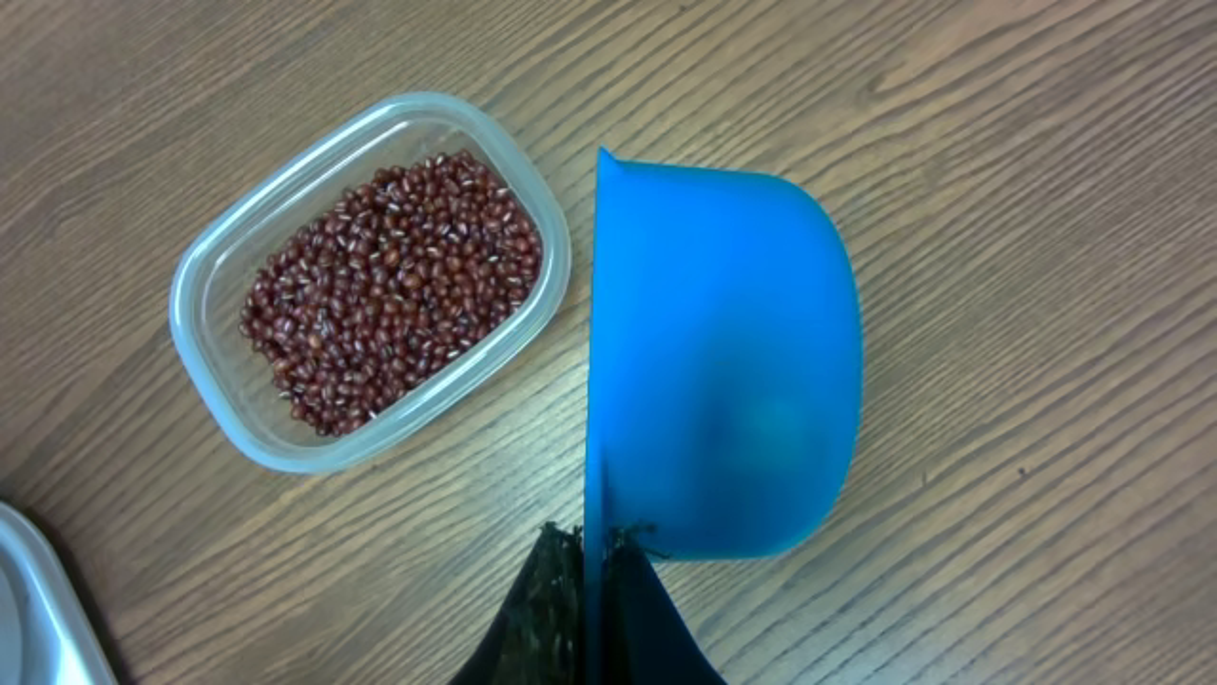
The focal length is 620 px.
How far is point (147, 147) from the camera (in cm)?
34.3
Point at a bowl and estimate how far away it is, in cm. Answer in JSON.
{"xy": [421, 124], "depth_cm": 26.1}
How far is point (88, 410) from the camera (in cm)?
33.0
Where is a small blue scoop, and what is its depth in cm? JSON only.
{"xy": [725, 383], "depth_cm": 9.5}
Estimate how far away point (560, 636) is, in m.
0.062
